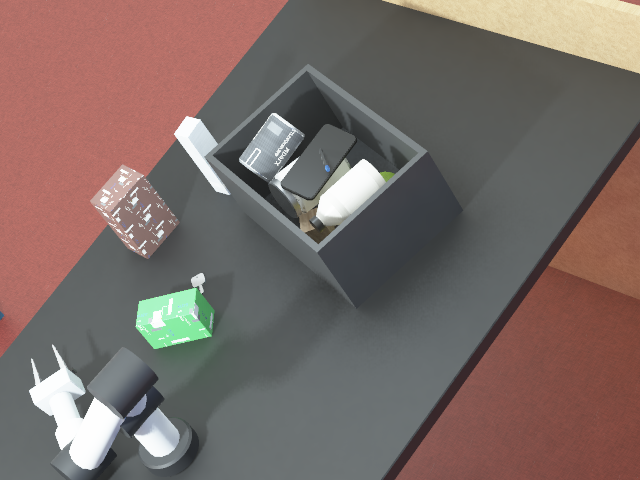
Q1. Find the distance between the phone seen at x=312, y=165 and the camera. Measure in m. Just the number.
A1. 3.67

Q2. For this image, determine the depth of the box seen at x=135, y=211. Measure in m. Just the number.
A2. 3.83

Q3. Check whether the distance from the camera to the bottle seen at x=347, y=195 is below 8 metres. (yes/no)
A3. Yes.

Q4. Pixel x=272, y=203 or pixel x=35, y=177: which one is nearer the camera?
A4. pixel x=272, y=203

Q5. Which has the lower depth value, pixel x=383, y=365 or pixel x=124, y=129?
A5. pixel x=383, y=365

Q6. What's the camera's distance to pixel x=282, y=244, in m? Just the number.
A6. 3.76

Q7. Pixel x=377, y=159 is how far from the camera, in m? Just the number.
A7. 3.80

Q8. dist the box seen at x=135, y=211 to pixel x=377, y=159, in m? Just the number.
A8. 0.46

